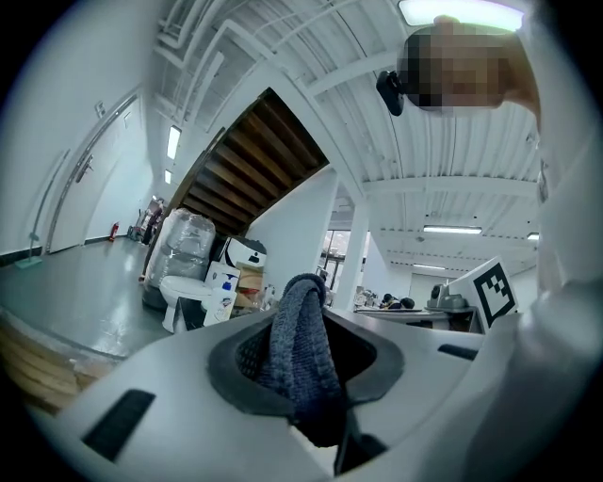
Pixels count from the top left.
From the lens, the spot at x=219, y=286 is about 1.180 meters away.
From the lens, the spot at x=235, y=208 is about 2.362 meters away.
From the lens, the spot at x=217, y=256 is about 1.740 meters away.
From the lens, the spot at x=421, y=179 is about 1.624 meters away.
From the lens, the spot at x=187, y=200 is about 1.885 meters away.
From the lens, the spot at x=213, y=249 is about 1.939 meters away.
